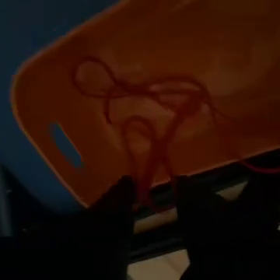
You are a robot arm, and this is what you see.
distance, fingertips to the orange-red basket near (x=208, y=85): 0.081 m
